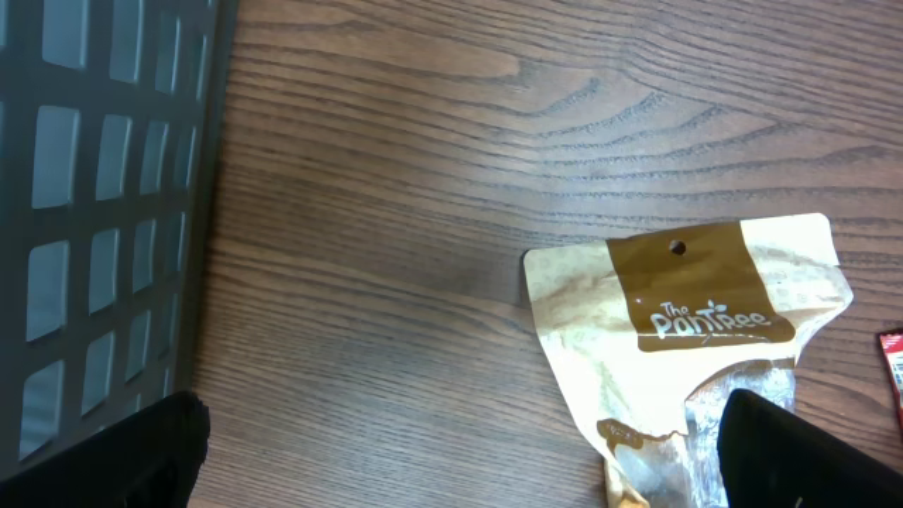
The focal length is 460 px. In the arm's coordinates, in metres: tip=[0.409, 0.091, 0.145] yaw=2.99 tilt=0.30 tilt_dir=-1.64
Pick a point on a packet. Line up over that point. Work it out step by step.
Packet: at (682, 312)
Going straight down, the gripper lands at: (459, 275)
Error right in the image ≈ 0.105 m
Error up in the image ≈ -0.010 m
Image right, in the arm's axes = (cos(yaw), sin(yaw)) = (cos(2.99), sin(2.99)) = (-0.989, 0.151)
Image up, in the arm's axes = (-sin(yaw), cos(yaw)) = (-0.151, -0.989)
Move = error right × image right + error up × image up = 0.105 × (-0.989, 0.151) + (-0.010) × (-0.151, -0.989) = (-0.102, 0.026) m
New position = tip + move = (0.409, 0.091) + (-0.102, 0.026) = (0.307, 0.117) m
Distance to move = √((-0.102)² + 0.026²) = 0.105 m
Lined up already (within 0.02 m)? 0.105 ≥ 0.02, so no
